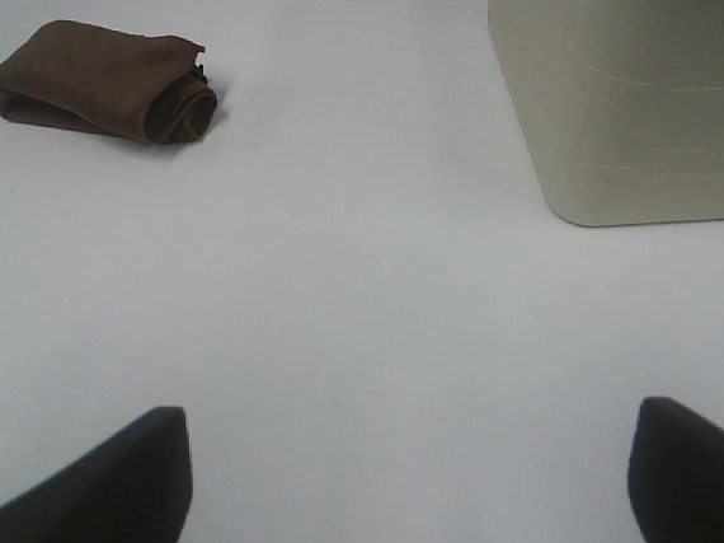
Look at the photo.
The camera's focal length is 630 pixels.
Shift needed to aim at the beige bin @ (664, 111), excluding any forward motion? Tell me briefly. 6 in right and 1 in up, then it's aligned.
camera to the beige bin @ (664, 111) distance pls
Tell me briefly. 15 in or so.
